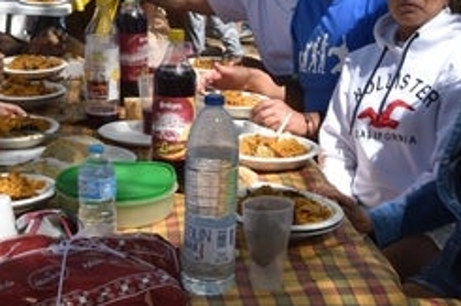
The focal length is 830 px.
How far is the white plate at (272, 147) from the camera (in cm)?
246.1
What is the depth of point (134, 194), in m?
2.02
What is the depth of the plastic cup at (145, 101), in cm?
280.7
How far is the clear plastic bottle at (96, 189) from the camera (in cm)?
187.1
